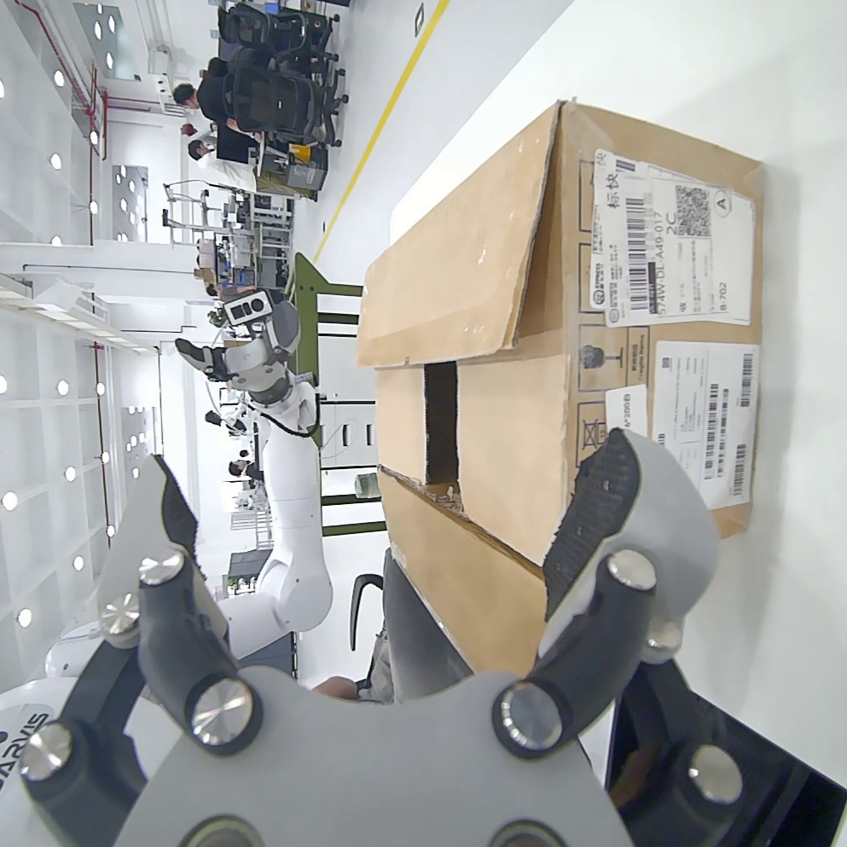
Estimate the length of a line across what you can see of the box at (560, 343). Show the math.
Real span: about 33.5 cm
Opposite edges: (358, 341), (756, 346)
Span in the image = sqrt((756 - 358)^2 + (346 - 341)^2) = 398 px
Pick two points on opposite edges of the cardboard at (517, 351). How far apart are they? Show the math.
Real span: about 35.0 cm
Opposite edges: (397, 473), (719, 148)
Span in the image = sqrt((719 - 397)^2 + (473 - 148)^2) = 458 px
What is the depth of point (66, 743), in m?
0.056
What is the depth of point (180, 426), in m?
6.684
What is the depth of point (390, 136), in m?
2.419
